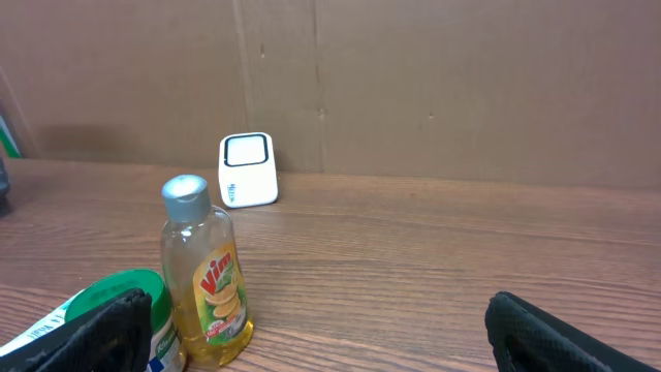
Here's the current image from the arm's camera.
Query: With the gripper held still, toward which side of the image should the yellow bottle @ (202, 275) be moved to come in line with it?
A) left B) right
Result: B
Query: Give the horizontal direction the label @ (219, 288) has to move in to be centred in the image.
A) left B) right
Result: B
